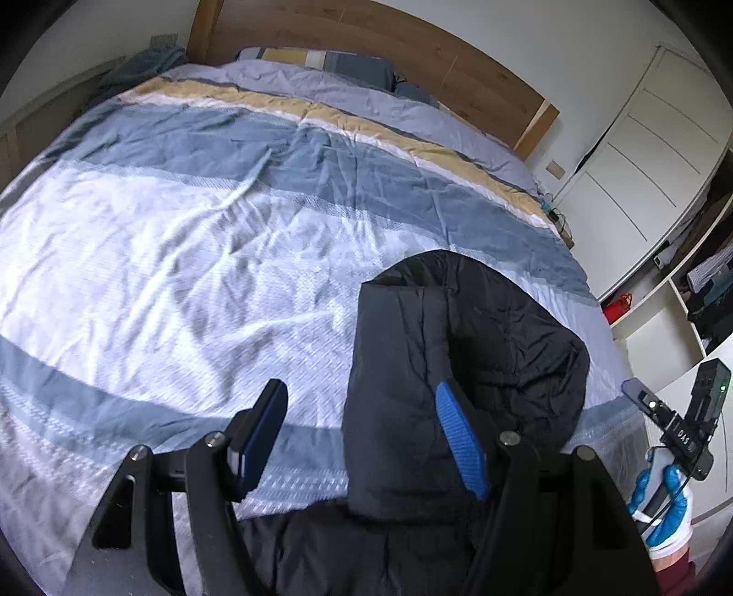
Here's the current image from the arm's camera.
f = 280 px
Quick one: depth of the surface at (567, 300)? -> Approximately 61.6 centimeters.
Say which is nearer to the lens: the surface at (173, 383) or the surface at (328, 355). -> Should be the surface at (173, 383).
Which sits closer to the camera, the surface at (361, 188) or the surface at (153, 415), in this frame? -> Looks like the surface at (153, 415).
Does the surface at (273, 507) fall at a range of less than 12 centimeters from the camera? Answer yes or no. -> no
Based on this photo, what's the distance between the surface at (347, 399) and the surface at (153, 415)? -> Best guess: 16.9 centimeters.
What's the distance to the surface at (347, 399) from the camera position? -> 22.0 centimeters.
